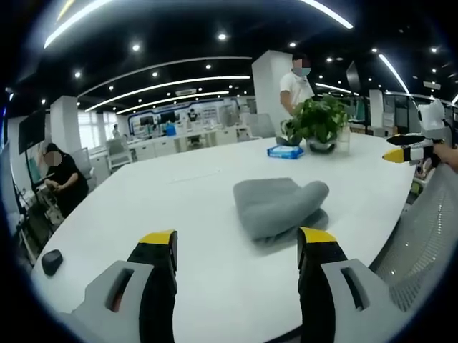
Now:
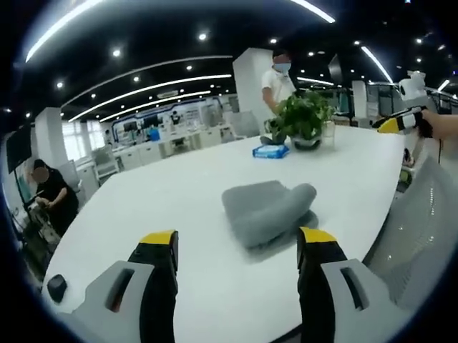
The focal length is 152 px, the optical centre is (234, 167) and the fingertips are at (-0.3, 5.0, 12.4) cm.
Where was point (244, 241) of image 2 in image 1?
[252, 233]
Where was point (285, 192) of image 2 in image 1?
[297, 189]
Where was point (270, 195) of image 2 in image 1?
[281, 190]
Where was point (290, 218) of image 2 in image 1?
[300, 214]
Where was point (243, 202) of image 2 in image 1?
[254, 195]
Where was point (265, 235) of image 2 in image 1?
[273, 229]
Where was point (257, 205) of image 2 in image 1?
[268, 199]
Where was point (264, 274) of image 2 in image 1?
[270, 268]
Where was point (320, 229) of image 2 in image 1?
[328, 228]
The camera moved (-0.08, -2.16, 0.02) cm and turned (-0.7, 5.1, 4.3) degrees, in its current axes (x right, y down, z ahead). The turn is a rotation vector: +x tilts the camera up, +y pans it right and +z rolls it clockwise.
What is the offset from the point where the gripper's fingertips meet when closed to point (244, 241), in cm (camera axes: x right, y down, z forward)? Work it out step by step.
Match in image 1: (252, 233)
Lens distortion: too large to triangulate
Depth ≈ 24.1 cm
Right of the camera ≈ 1.7 cm
Down from the camera ≈ 12.8 cm
Offset = (right, down, depth) - fingertips = (1.7, 12.8, 24.1) - (-0.3, 5.0, 12.4) = (2.0, 7.8, 11.7) cm
Would the fingertips close on that exact spot? no
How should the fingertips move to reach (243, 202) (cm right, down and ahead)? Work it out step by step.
Match in image 1: (254, 195)
Lens distortion: small
With the camera's turn undone = (254, 195) rotated by (0.7, -5.1, -4.3) degrees = (242, 192)
Parallax in y = 192 - 202 = -10 px
Pixels from centre = 192 - 167 = 25 px
Depth = (focal length * move down - pixels from centre * move ahead) / parallax = (152 * (-2.16) - 25 * 0.02) / (-10) = (-328.32 - 0.5) / (-10) = -328.82 / (-10) = 32.9 cm
Right of the camera ≈ 2.0 cm
Down from the camera ≈ 7.8 cm
Offset = (right, down, depth) - fingertips = (2.0, 7.8, 32.9) - (-0.3, 5.0, 12.4) = (2.3, 2.8, 20.5) cm
Would the fingertips close on that exact spot? no
